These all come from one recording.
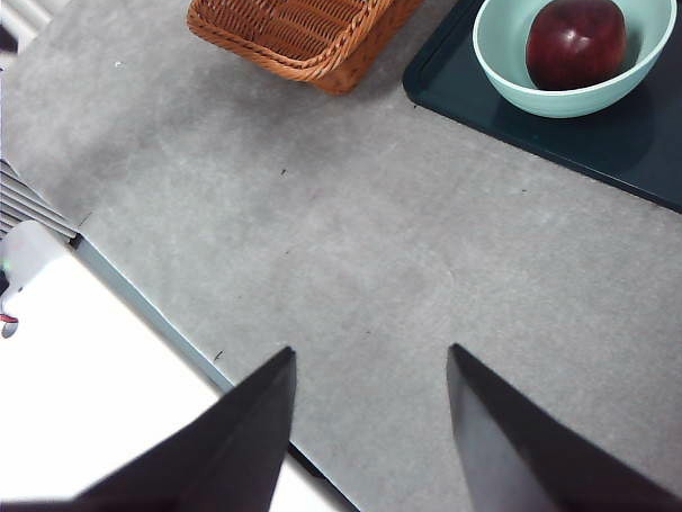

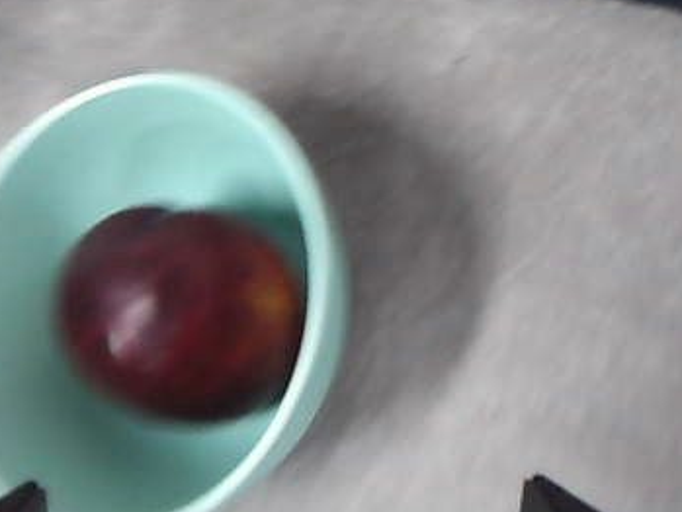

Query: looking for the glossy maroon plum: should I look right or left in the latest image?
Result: left
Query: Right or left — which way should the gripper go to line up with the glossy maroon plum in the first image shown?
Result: right
